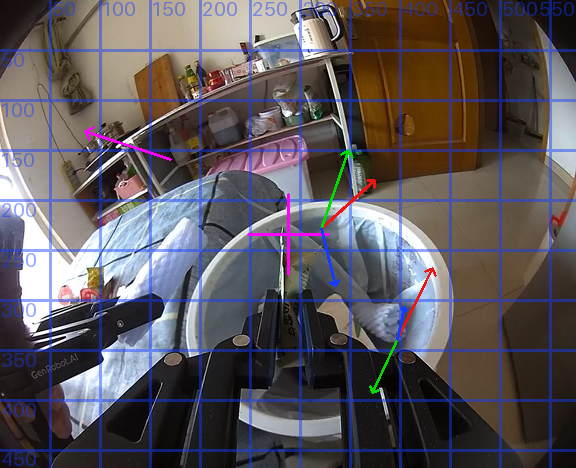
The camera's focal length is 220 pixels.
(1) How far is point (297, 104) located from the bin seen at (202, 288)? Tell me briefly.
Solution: Close to 112.0 centimeters.
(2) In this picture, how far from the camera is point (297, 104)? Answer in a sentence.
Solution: I'd estimate 100.9 centimeters.
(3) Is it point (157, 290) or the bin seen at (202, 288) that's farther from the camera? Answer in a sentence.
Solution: The bin seen at (202, 288) is further away.
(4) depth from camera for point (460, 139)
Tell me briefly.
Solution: Roughly 88.0 centimeters.
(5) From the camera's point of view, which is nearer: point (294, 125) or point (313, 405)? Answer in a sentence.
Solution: Point (313, 405) is closest.
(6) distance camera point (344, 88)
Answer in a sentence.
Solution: The camera is 92.0 centimeters from point (344, 88).
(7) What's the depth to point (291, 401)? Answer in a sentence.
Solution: Point (291, 401) sits about 20.6 centimeters away.
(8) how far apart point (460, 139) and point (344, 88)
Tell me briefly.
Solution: About 73.7 centimeters, straight-line.
